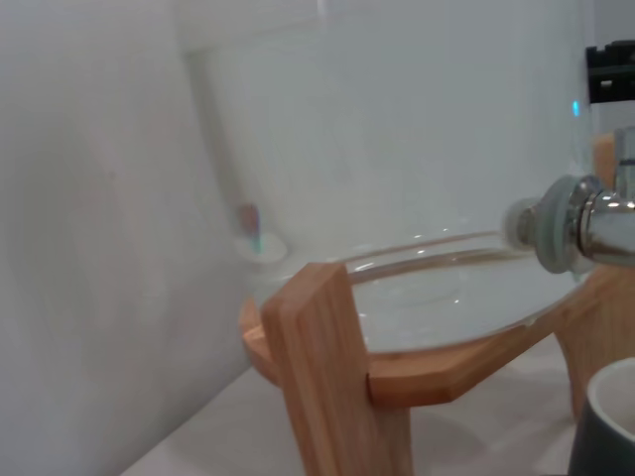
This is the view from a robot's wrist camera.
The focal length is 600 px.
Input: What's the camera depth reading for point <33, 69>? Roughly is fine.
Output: around 31 cm
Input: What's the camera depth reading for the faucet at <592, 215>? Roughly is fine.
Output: around 19 cm
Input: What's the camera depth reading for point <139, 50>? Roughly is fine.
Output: around 36 cm
